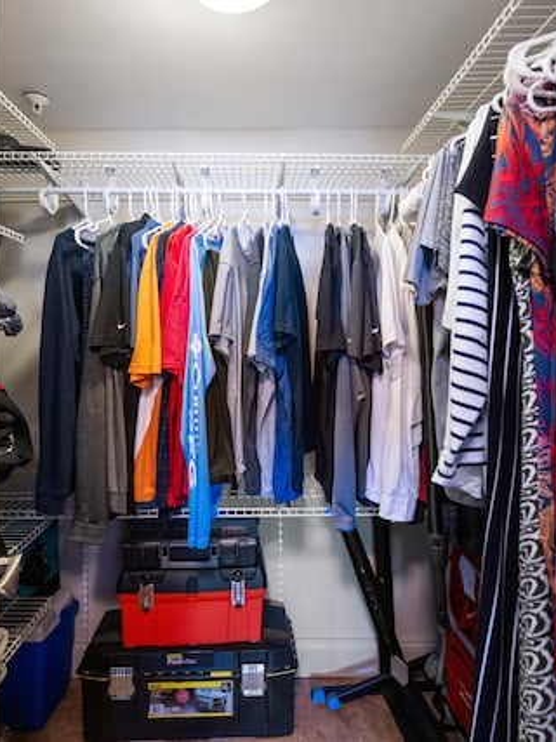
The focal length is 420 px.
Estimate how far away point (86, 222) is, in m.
1.431
